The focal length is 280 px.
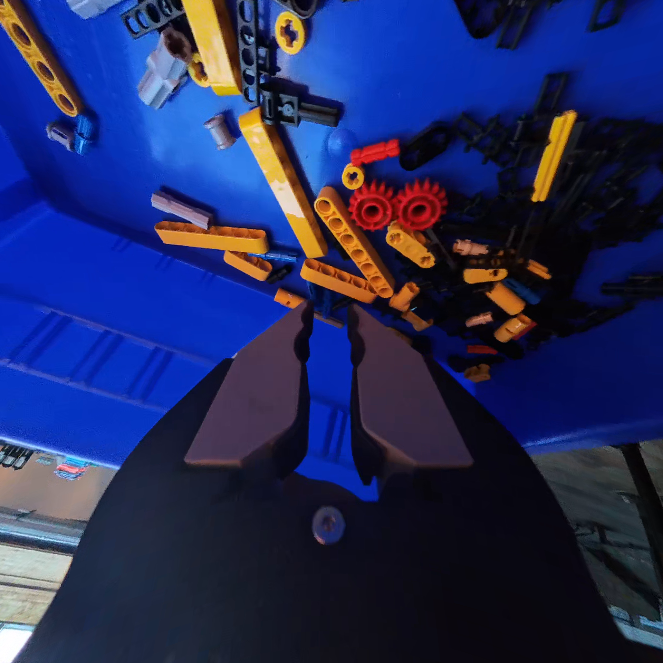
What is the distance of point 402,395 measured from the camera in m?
0.081

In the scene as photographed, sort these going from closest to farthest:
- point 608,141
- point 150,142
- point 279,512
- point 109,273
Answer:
point 279,512
point 608,141
point 150,142
point 109,273

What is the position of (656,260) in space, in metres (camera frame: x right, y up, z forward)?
(0.116, 0.025, 0.099)

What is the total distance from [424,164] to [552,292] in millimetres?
78

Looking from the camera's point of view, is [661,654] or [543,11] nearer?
[543,11]

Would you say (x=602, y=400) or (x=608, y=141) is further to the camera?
(x=602, y=400)

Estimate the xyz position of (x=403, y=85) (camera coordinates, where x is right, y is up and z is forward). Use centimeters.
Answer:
(2.0, 6.7, 7.6)

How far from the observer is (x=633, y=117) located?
71 millimetres

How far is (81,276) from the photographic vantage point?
0.136 meters

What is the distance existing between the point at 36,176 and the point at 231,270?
0.307 ft

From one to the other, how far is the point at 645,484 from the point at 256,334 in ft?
2.571

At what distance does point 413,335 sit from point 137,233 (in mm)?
161

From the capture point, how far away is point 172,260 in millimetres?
153

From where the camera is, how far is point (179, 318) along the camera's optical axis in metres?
0.142

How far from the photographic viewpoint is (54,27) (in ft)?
0.270

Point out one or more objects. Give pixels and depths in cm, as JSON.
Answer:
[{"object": "long yellow beam", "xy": [283, 182], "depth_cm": 9.8}, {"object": "blue pin", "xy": [327, 305], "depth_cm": 15.0}, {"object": "blue bin", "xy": [107, 358], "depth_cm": 12.6}]

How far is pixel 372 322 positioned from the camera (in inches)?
4.49

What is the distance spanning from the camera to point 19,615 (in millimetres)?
4263
